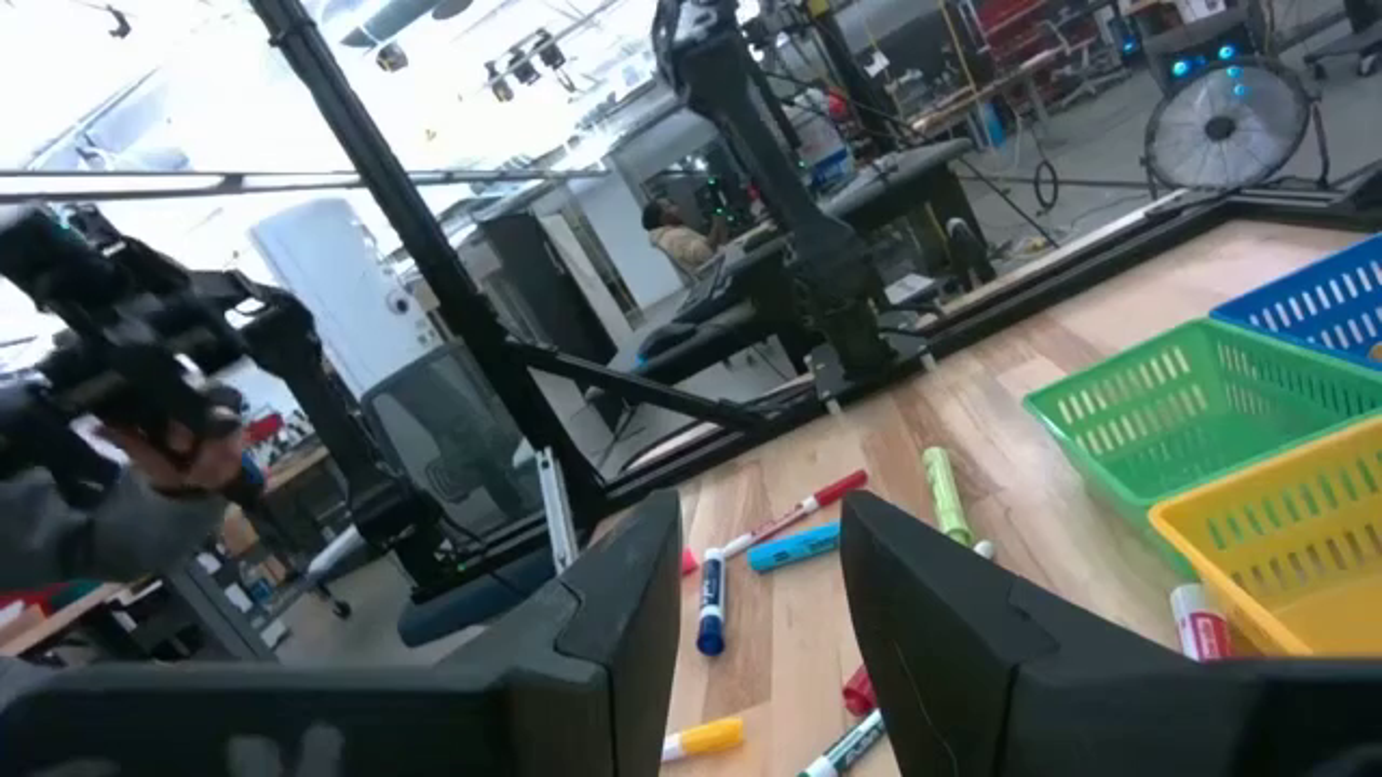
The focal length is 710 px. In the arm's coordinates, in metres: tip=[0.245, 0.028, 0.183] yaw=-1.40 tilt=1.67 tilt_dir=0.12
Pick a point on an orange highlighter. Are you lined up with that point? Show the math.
Orange highlighter: pixel (713, 737)
Going straight down, the gripper lands: below the image
Gap right in the image: about -0.100 m
Gap up in the image: about 0.219 m
Image right, in the arm's axes = (cos(yaw), sin(yaw)) = (cos(-1.40), sin(-1.40)) = (0.170, -0.985)
Image up, in the arm's axes = (-sin(yaw), cos(yaw)) = (0.985, 0.170)
Move = gap right * image right + gap up * image up = -0.100 * (0.170, -0.985) + 0.219 * (0.985, 0.170) = (0.199, 0.136) m
Target = tip + move = (0.245, 0.028) + (0.199, 0.136) = (0.444, 0.164) m
Length of the move = sqrt(0.199^2 + 0.136^2) = 0.241 m
Lined up (within 0.02 m)? 0.241 >= 0.02, so no
